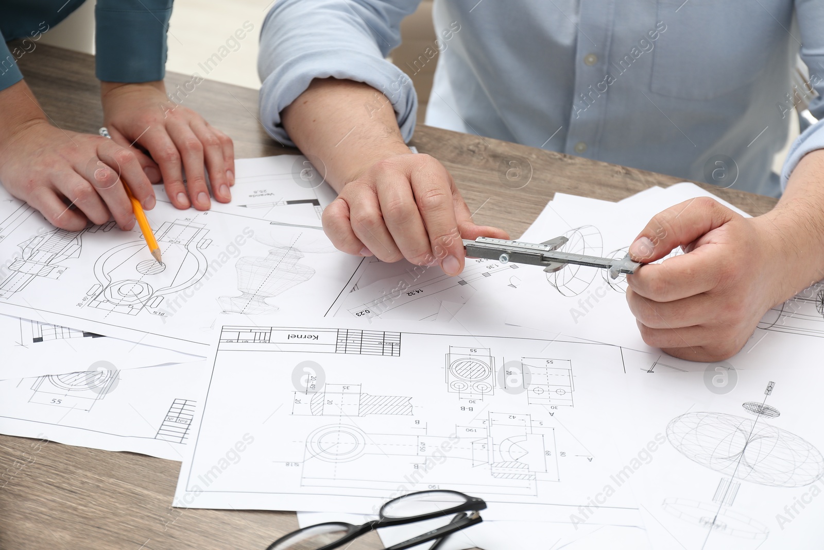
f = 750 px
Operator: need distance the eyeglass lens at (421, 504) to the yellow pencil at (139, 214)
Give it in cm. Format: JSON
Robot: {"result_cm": 37}
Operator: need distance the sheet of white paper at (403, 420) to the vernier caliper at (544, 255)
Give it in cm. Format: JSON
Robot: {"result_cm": 17}
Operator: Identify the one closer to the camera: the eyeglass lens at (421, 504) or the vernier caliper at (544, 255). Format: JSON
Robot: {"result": "eyeglass lens"}
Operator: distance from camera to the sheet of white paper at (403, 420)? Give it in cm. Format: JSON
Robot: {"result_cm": 53}
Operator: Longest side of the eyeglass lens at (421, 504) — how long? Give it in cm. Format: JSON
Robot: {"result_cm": 6}
